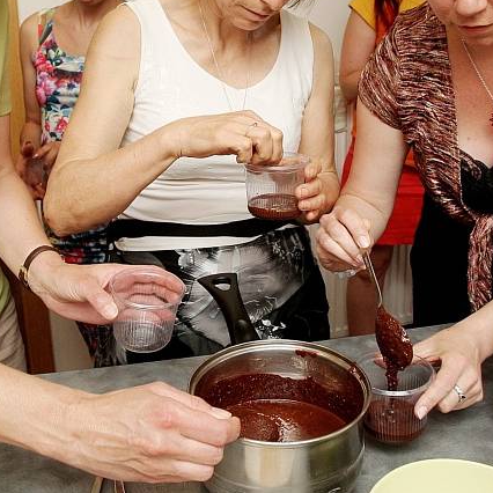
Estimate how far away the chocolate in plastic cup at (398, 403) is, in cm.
100.1
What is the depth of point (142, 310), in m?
1.188
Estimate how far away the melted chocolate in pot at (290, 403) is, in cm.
101.2
